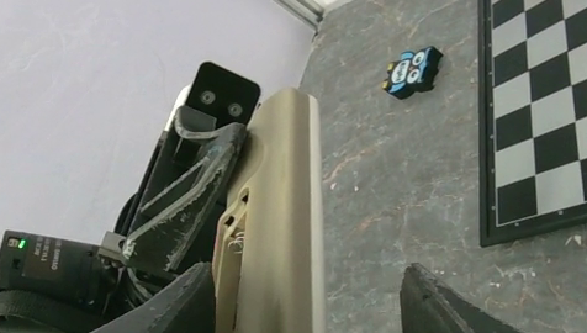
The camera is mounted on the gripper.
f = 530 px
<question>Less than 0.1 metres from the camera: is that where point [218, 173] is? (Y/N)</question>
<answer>N</answer>
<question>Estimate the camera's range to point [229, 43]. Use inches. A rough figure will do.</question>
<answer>35 inches, roughly.</answer>
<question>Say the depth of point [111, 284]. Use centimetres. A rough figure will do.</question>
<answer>About 31 centimetres from the camera.</answer>
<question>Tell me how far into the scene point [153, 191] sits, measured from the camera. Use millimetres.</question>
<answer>About 250 millimetres.</answer>
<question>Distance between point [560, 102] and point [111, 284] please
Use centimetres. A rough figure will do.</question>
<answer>I'd say 36 centimetres.</answer>
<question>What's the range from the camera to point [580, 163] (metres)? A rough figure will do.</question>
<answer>Its depth is about 0.39 metres.</answer>
